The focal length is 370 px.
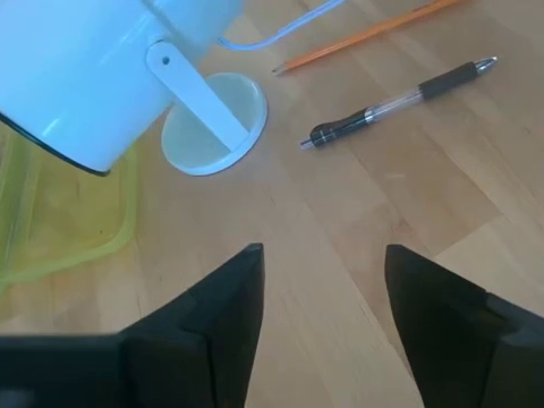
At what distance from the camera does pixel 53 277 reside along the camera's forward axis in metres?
0.341

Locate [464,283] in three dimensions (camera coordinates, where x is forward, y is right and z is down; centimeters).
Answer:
(7.6, 4.1, 1.7)

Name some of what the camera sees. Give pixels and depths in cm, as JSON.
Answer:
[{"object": "pen", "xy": [400, 102], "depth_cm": 25.8}, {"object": "box", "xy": [47, 245], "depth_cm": 36.3}, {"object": "pencil", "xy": [370, 36], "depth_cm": 30.1}, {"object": "lamp", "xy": [92, 68], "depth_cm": 20.3}]

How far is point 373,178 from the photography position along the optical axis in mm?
246

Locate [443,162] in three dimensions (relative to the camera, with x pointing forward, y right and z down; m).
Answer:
(0.229, 0.111, -0.027)

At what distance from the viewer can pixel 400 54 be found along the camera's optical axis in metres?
0.280

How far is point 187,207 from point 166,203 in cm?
2.5

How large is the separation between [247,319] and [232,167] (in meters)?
0.232

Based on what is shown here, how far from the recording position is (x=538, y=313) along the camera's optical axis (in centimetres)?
17.5

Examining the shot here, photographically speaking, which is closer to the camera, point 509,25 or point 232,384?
point 232,384

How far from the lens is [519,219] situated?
196 millimetres

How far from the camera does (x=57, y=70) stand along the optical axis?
0.646 feet

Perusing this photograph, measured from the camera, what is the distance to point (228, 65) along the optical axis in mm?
364

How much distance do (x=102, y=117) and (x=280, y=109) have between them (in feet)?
0.470

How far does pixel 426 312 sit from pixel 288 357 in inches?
6.19

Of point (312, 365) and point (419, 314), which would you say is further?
point (312, 365)

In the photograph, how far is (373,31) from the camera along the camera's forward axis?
0.298 meters

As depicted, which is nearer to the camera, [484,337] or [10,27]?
[484,337]
